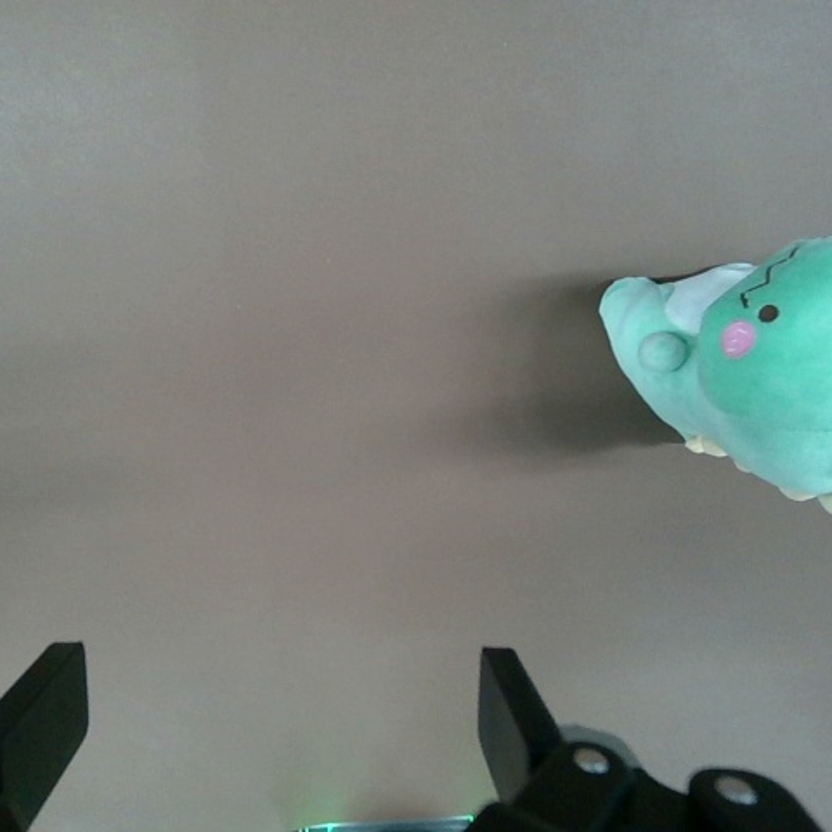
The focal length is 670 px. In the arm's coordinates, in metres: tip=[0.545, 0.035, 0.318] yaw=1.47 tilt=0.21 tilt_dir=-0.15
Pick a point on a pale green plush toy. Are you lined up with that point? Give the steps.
Pale green plush toy: pixel (758, 363)
Spot straight below the gripper: (318, 354)
Gap right in the image ≈ 0.209 m
Gap up in the image ≈ 0.033 m
Image right, in the arm's axes = (cos(yaw), sin(yaw)) = (cos(1.47), sin(1.47)) = (0.101, 0.995)
Image up, in the arm's axes = (-sin(yaw), cos(yaw)) = (-0.995, 0.101)
Move = gap right * image right + gap up * image up = 0.209 * (0.101, 0.995) + 0.033 * (-0.995, 0.101) = (-0.012, 0.211) m
Target = tip + move = (0.545, 0.035) + (-0.012, 0.211) = (0.533, 0.246) m
Distance to move = sqrt((-0.012)^2 + 0.211^2) = 0.211 m
Lined up (within 0.02 m)? 0.211 >= 0.02, so no
